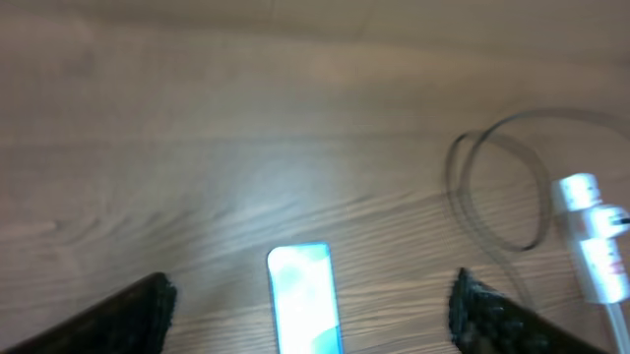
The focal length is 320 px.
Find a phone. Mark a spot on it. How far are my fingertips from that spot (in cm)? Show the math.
Where the fingertips would meet: pixel (312, 290), depth ≈ 9.5 cm
Phone: pixel (298, 264), depth ≈ 39.5 cm
Ahead = object depth − fingertip depth = 39.5 − 9.5 = 30.0 cm
Right of the fingertips ≈ -2.0 cm
Down from the fingertips ≈ 7.3 cm
Distance = √(ahead² + right² + down²) = √(30.0² + (-2.0)² + 7.3²) = 30.9 cm
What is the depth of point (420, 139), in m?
0.501
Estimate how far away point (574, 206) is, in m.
0.523
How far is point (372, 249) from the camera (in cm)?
43.5
